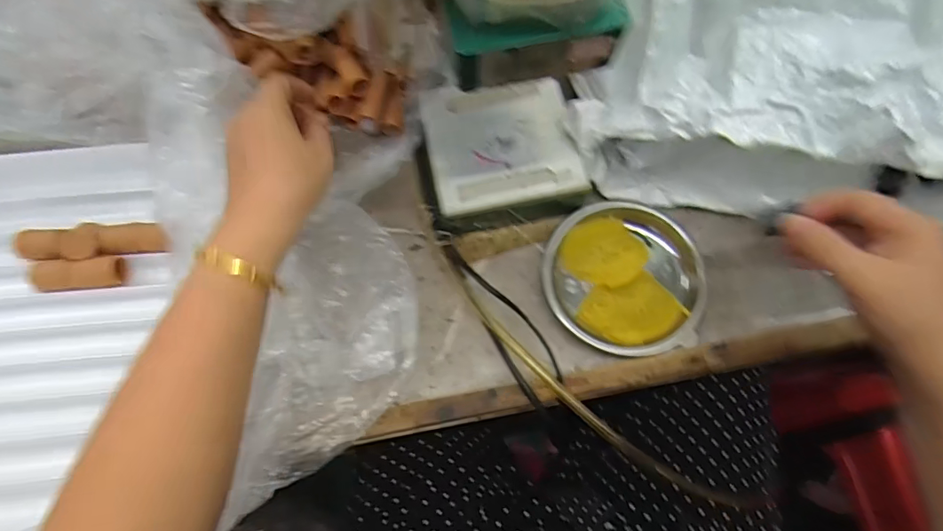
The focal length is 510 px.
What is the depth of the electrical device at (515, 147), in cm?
45.0
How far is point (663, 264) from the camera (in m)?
0.425
